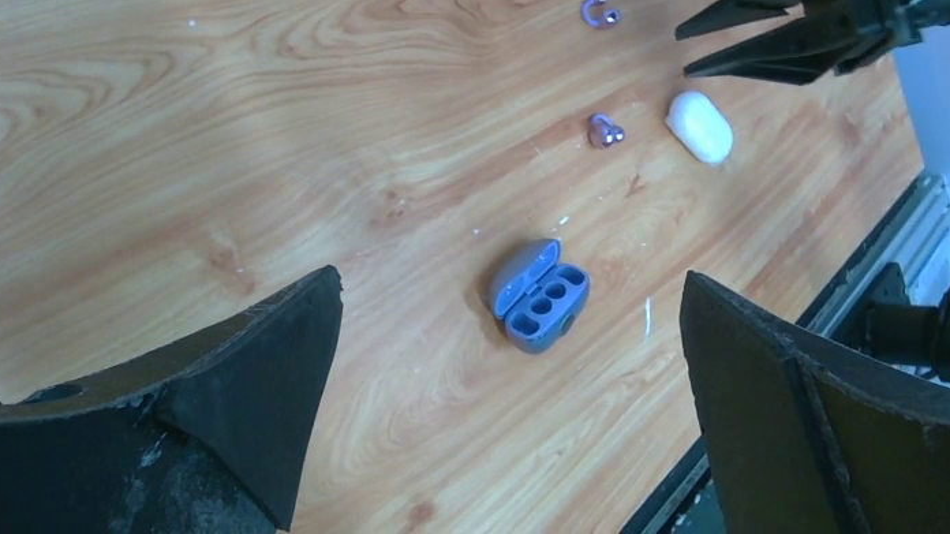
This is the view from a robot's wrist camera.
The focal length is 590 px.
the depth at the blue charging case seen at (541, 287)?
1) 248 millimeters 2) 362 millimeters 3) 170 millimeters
2
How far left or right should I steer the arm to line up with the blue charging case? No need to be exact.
Right: 17 millimeters
